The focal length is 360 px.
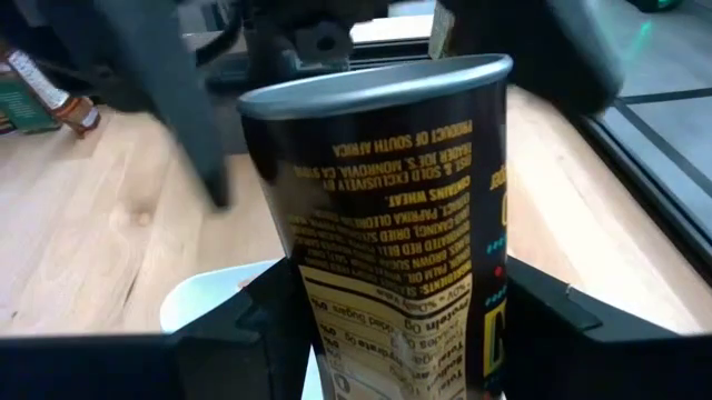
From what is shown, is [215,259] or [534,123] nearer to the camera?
[215,259]

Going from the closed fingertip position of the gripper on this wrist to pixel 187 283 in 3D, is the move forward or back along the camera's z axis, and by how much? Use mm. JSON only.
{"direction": "forward", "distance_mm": 111}

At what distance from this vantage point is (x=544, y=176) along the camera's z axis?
38.3cm

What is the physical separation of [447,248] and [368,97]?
3.0 centimetres

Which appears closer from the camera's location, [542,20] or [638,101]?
[542,20]

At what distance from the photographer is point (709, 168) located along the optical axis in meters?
1.540

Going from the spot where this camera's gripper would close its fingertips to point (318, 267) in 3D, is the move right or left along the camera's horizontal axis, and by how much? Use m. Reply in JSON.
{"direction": "left", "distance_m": 0.017}

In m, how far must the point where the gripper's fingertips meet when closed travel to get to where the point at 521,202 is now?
0.296

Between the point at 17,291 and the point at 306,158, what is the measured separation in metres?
0.390

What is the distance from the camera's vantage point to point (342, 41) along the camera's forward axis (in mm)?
160

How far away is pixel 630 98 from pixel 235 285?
2339 millimetres

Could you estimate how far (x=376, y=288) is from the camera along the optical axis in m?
0.066

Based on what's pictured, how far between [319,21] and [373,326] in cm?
12.6

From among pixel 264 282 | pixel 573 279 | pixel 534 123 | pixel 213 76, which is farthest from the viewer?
pixel 213 76

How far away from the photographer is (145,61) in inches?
3.02

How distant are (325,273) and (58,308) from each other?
0.339 meters

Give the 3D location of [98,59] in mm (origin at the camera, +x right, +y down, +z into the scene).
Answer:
(-74, -40, 104)

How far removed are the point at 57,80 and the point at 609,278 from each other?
38.2 centimetres

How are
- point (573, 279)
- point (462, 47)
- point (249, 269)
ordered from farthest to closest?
point (573, 279) → point (249, 269) → point (462, 47)

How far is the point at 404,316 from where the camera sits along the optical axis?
6.5cm

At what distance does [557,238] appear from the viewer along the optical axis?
331 mm

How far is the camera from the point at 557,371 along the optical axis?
0.209 ft

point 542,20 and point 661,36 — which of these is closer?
point 542,20

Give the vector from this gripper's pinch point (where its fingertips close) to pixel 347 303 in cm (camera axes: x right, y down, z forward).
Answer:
(-1.2, 0.3, -3.8)

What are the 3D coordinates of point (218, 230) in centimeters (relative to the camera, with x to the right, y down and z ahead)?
(-13.0, 3.2, 34.6)

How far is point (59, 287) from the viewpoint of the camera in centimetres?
30.9

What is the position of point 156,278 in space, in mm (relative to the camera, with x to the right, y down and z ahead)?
(-173, 71, 314)
